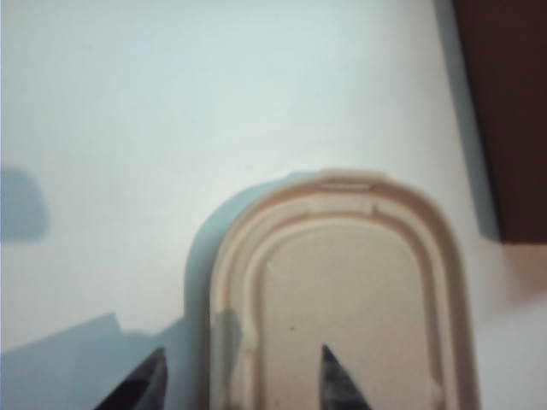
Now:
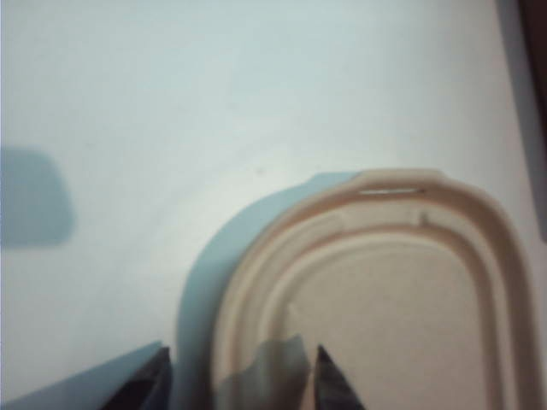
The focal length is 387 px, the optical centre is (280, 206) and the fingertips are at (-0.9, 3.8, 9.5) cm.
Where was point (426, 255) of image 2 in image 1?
[378, 238]
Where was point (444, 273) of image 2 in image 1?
[392, 253]
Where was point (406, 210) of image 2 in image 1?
[360, 201]
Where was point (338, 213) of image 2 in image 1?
[305, 200]
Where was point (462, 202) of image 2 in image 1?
[406, 198]
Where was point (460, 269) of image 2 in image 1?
[405, 250]
